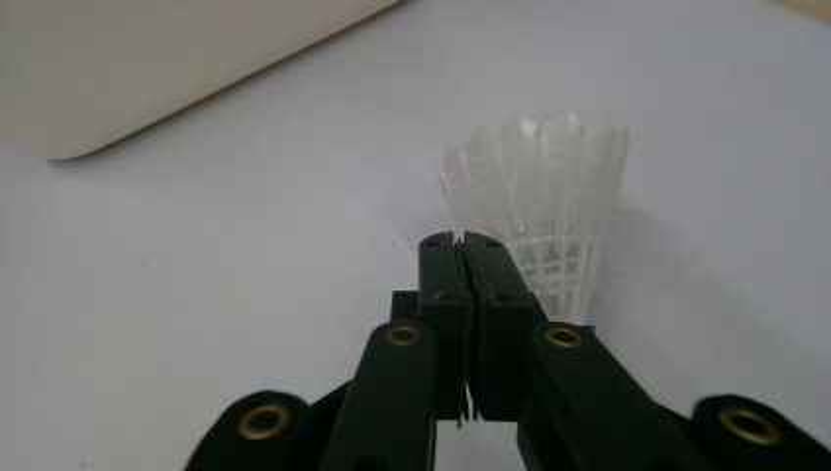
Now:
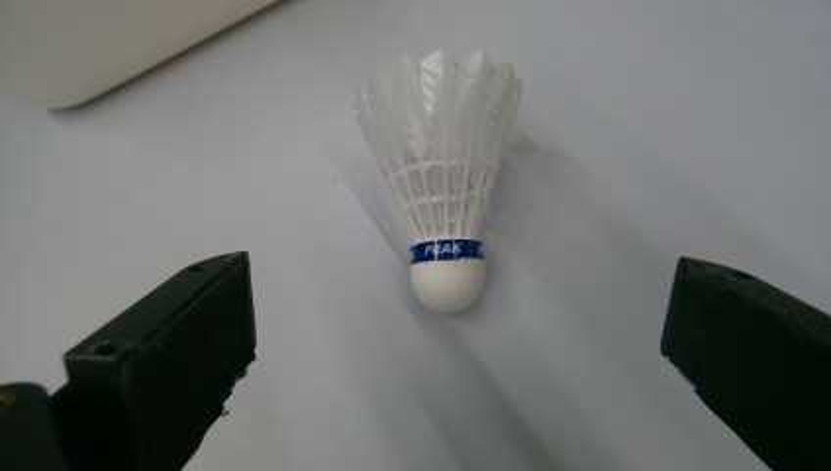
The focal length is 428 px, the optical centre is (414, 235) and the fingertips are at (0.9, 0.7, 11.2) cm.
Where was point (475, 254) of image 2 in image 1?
[585, 337]
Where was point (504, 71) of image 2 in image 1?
[623, 137]
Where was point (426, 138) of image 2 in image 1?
[543, 209]
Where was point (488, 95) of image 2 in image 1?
[609, 163]
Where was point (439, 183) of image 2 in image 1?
[557, 261]
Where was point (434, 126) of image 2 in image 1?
[553, 196]
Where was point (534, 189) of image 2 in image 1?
[623, 257]
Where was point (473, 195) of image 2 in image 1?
[588, 274]
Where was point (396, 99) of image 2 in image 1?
[508, 163]
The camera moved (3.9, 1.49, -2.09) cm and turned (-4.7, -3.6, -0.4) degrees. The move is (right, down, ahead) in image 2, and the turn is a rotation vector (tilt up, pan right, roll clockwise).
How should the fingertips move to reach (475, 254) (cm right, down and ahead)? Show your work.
In image 1: (585, 337)
Lens distortion: small
Without the rotation = (585, 337) rotated by (4.7, 3.6, 0.4) degrees = (613, 304)
Shift in x = 613 - 475 = 138 px
Pixels from centre = 613 - 414 = 199 px
Depth = (focal length · move right - pixels from centre · move ahead) / shift = (428 · 3.9 - 199 · (-2.09)) / 138 = (1669.2 - (-415.91)) / 138 = 2085.11 / 138 = 15.1 cm
Right of the camera = (x - centre x) · depth / focal length = (475 - 414) · 15.1 / 428 = 2.2 cm
Down from the camera = (y - centre y) · depth / focal length = (254 - 235) · 15.1 / 428 = 0.7 cm
From the fingertips = (right, down, depth) - fingertips = (2.2, 0.7, 15.1) - (0.9, 0.7, 11.2) = (1.3, 0.0, 3.9) cm
Would closing now pinch that exact spot? no
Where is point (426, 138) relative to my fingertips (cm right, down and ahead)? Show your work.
In image 1: (543, 209)
Lens distortion: small
Without the rotation = (543, 209) rotated by (4.7, 3.6, 0.4) degrees = (574, 174)
Shift in x = 574 - 426 = 148 px
Pixels from centre = 574 - 414 = 160 px
Depth = (focal length · move right - pixels from centre · move ahead) / shift = (428 · 3.9 - 160 · (-2.09)) / 148 = (1669.2 - (-334.4)) / 148 = 2003.6 / 148 = 13.5 cm
Right of the camera = (x - centre x) · depth / focal length = (426 - 414) · 13.5 / 428 = 0.4 cm
Down from the camera = (y - centre y) · depth / focal length = (138 - 235) · 13.5 / 428 = -3.1 cm
From the fingertips = (right, down, depth) - fingertips = (0.4, -3.1, 13.5) - (0.9, 0.7, 11.2) = (-0.5, -3.8, 2.3) cm
Would closing now pinch that exact spot? no
